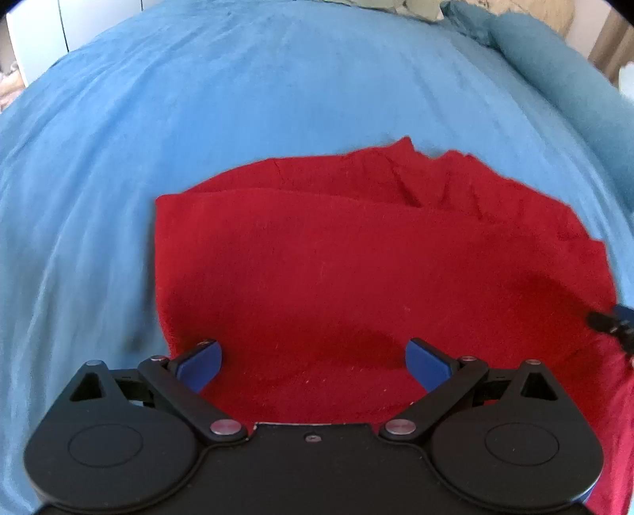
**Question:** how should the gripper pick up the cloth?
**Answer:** pinch a loose fold and lift gently

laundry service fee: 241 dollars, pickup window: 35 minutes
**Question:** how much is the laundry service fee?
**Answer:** 241 dollars

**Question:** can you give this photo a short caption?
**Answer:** gripper above a folded red cloth

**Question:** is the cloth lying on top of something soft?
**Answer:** yes, it is

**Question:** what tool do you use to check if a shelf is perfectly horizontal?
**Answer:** a spirit level

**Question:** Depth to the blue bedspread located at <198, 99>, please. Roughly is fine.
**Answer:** The blue bedspread located at <198, 99> sits about 25 centimetres away.

